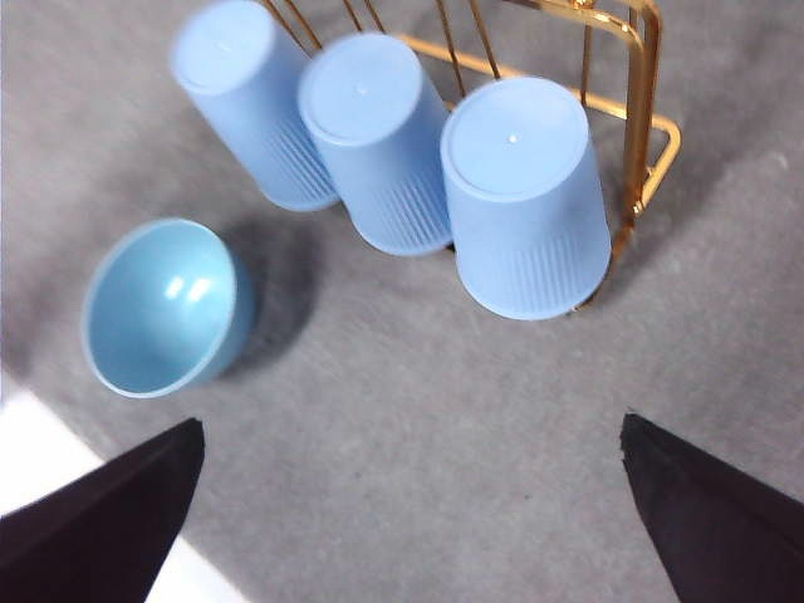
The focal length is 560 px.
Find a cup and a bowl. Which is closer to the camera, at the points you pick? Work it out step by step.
Cup: pixel (518, 151), depth: about 21.3 cm
Bowl: pixel (168, 307), depth: about 41.6 cm
Compare the depths: 21.3 < 41.6
Answer: cup
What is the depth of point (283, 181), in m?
0.336
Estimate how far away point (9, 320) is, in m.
0.494
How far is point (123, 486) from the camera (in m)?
0.094
